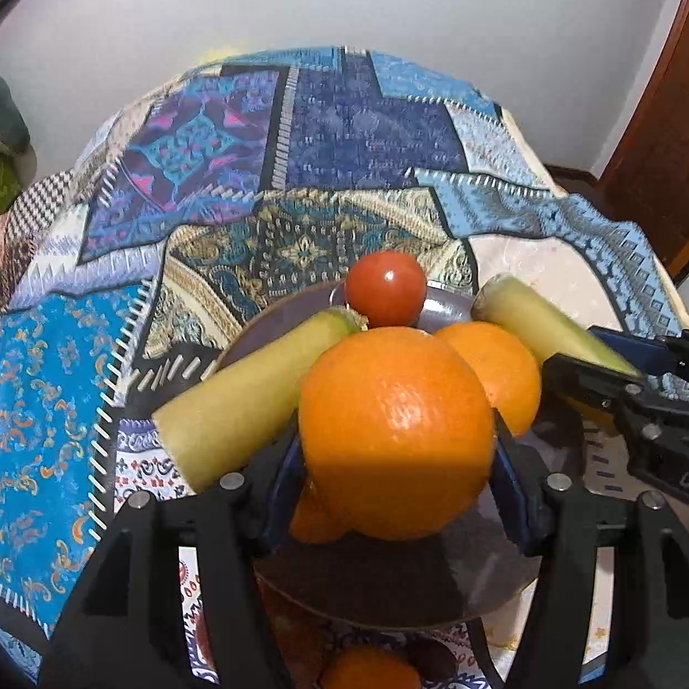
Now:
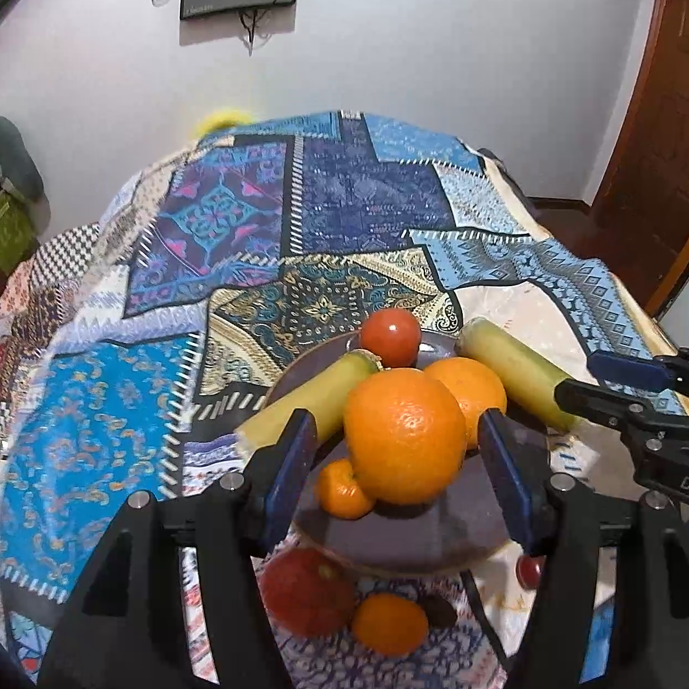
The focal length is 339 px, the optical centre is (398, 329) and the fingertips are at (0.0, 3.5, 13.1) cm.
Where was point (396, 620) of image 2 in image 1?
[380, 675]
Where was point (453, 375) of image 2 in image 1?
[473, 345]
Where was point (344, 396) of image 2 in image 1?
[307, 367]
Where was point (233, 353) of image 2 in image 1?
[183, 303]
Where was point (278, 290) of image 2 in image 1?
[249, 228]
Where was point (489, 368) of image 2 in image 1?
[519, 341]
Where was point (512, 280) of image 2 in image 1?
[536, 234]
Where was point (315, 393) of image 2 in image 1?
[274, 365]
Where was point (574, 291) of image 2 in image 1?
[610, 255]
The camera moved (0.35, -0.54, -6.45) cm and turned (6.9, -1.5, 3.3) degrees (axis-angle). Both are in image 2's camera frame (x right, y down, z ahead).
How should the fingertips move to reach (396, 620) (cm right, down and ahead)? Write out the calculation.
Match in image 1: (380, 675)
Lens distortion: too large to triangulate
Depth ≈ 11.2 cm
Right of the camera ≈ -0.1 cm
Down from the camera ≈ 13.3 cm
From the fingertips = (right, down, depth) - fingertips = (-0.1, 13.3, 11.2) - (0.0, 3.5, 13.1) = (-0.1, 9.8, -1.9) cm
If I closed now, would that point be between the fingertips? no
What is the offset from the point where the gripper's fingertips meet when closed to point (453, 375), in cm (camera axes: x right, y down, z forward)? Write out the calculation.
Match in image 1: (473, 345)
Lens distortion: small
Corrected for the turn = (473, 345) rotated by (-6.9, 1.5, -3.3) degrees = (485, 382)
Disparity in x = 485 - 453 = 32 px
Pixels from centre = 485 - 398 = 87 px
Depth = (focal length · move right - pixels from centre · move ahead) / disparity = (339 · 0.35 - 87 · (-6.45)) / 32 = (118.65 - (-561.15)) / 32 = 679.8 / 32 = 21.2 cm
Right of the camera = (x - centre x) · depth / focal length = (453 - 398) · 21.2 / 339 = 3.4 cm
Down from the camera = (y - centre y) · depth / focal length = (375 - 329) · 21.2 / 339 = 2.9 cm
From the fingertips = (right, down, depth) - fingertips = (3.4, 2.9, 21.2) - (0.0, 3.5, 13.1) = (3.4, -0.6, 8.1) cm
If I closed now, would that point be between the fingertips? no
